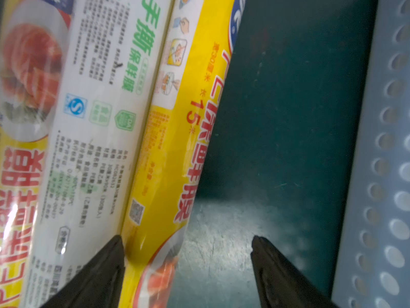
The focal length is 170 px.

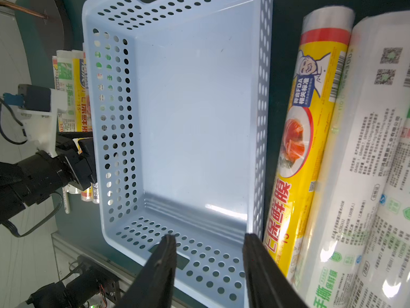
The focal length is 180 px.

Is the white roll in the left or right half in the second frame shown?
right
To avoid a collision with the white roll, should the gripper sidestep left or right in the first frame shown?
right
